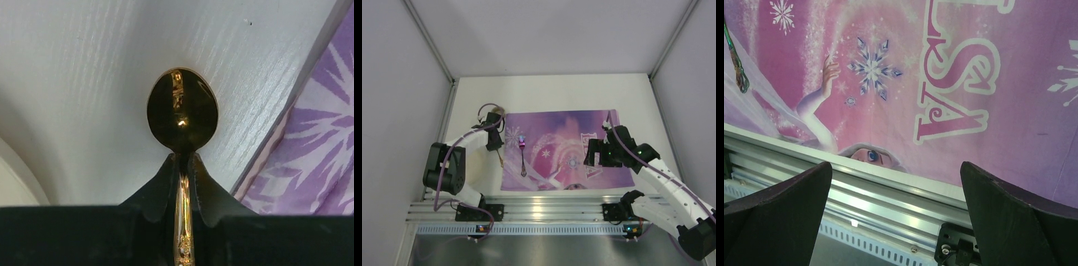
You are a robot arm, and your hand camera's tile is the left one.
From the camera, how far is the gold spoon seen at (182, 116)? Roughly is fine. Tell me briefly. About 0.13 m from the camera.
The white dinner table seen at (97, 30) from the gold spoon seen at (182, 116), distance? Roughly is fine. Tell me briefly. About 0.06 m, straight-line.
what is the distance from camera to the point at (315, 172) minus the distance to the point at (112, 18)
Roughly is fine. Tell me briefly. Something like 0.03 m.
